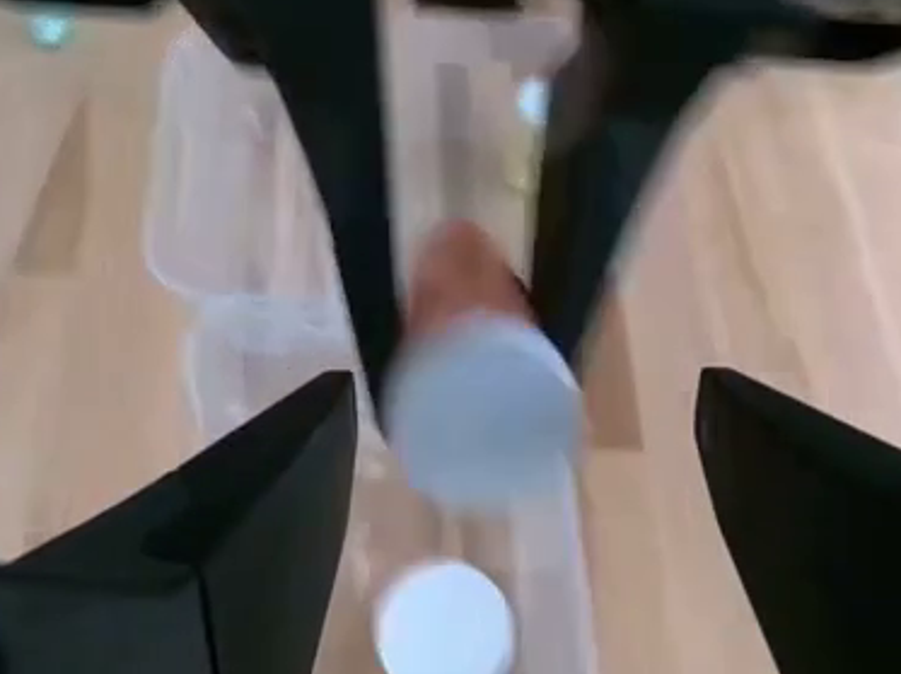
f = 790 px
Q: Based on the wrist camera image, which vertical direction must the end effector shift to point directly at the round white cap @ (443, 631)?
Down.
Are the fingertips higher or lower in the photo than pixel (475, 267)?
Lower.
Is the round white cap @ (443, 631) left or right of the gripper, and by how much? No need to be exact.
Left: 19 millimetres.
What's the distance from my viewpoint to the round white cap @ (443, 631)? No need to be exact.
313 millimetres.
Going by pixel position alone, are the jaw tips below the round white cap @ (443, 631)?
No.
